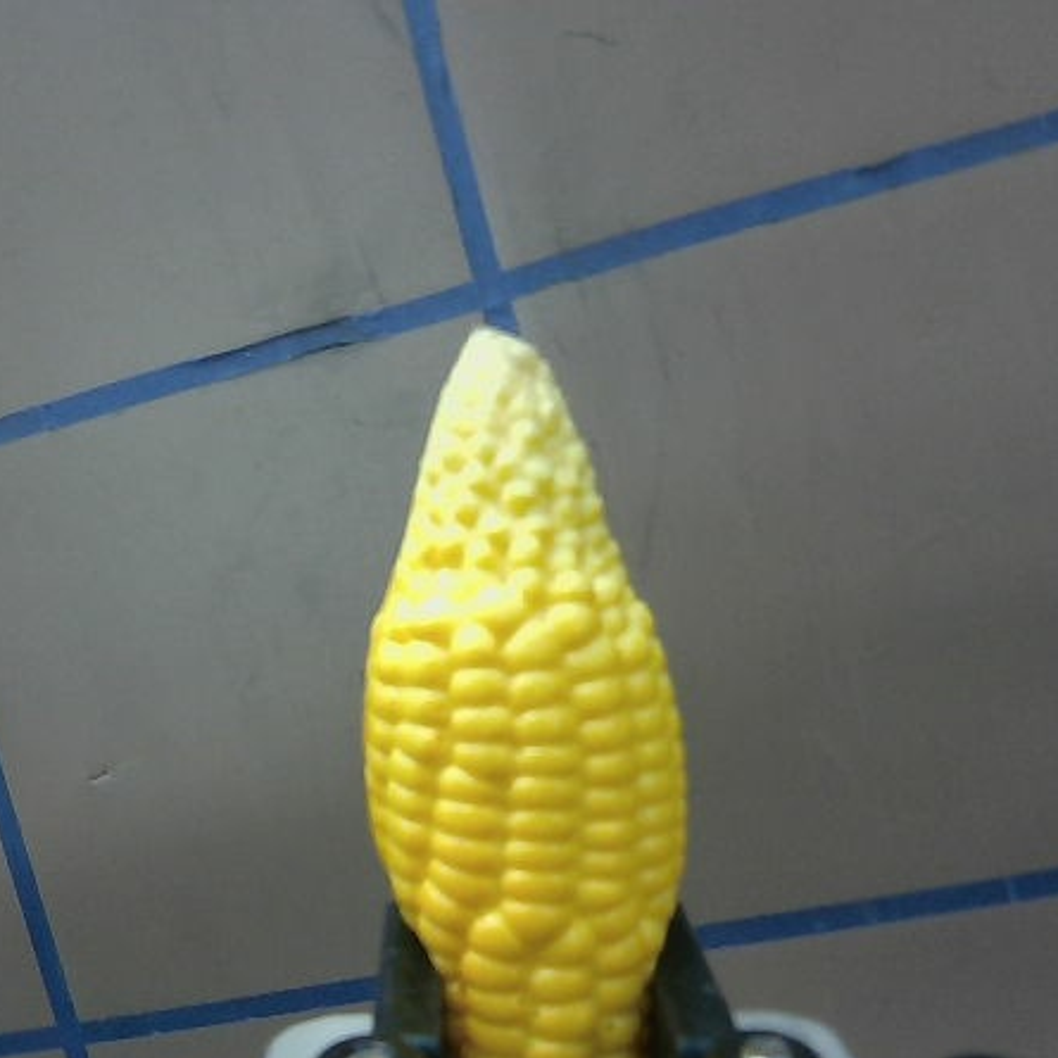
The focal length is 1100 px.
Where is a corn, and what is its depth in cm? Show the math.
Pixel: (521, 712)
Edges: (364, 734), (681, 734)
Apparent span = 681 - 364 = 317 px
Actual span ~ 3.9 cm
Distance from the camera = focal length * actual span / apparent span = 1100 * 3.9 / 317 = 13.5 cm
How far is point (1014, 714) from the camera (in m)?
0.363
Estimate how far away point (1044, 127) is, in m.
0.339
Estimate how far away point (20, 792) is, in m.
0.433
